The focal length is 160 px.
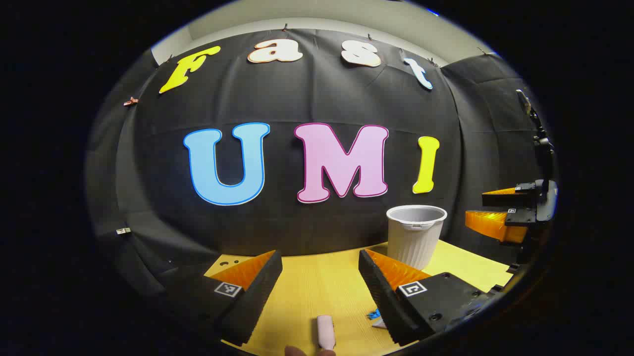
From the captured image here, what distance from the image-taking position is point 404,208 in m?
0.523

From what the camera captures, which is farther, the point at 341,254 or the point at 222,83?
the point at 341,254

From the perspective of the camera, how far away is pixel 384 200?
57.6 cm

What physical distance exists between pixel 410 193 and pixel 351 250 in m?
0.378

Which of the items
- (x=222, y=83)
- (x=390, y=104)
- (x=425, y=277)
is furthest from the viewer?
(x=390, y=104)

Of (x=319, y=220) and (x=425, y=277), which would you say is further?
(x=319, y=220)

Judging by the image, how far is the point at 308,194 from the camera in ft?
1.678

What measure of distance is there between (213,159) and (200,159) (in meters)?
0.049

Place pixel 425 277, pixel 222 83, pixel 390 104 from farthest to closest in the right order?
pixel 390 104, pixel 222 83, pixel 425 277

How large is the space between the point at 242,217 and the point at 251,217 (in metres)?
0.030

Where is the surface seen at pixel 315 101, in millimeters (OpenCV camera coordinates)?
(-6, -301, 457)

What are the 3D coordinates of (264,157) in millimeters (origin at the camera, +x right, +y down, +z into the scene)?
(-163, -86, 463)

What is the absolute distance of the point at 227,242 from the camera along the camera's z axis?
492mm

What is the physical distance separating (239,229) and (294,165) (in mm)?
324

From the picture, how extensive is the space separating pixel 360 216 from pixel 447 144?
2.105 ft

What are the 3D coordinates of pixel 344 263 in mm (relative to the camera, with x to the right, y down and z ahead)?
(102, 347, 518)

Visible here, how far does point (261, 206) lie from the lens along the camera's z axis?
1.613 ft

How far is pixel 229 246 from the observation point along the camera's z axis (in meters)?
0.498

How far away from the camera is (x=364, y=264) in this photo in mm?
116

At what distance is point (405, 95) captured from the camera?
51.8cm

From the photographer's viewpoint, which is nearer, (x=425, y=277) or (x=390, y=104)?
(x=425, y=277)

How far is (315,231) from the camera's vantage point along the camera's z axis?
547mm

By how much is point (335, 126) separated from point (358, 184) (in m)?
0.236
